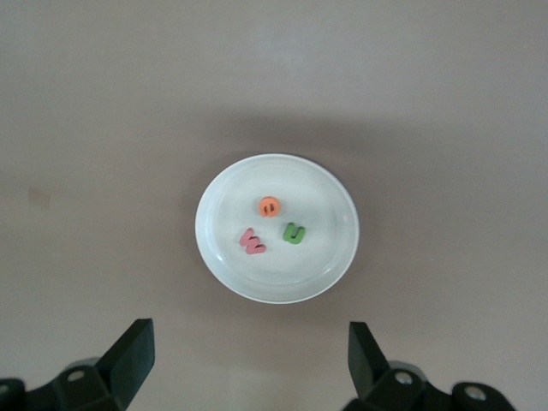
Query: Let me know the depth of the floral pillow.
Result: No floral pillow in this image.
Query: What depth does the camera see the surface at column 405, row 228 at?
Result: 0.413 m.
Query: How far is the surface at column 270, row 169 from me, looking through this camera?
Result: 0.396 m.
Query: How distant is the plate at column 317, row 258 from the surface at column 22, row 249?
Result: 0.421 m.
